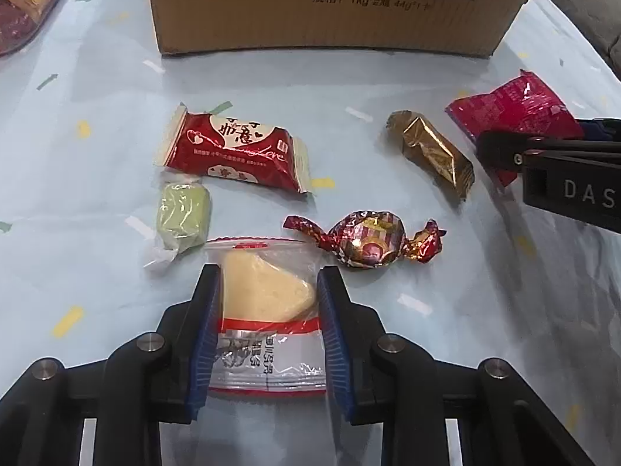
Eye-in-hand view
- width of the small green sweet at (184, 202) less than 1 cm?
- no
- Does the small green sweet have to move left or right to be centred horizontally in the picture?
- right
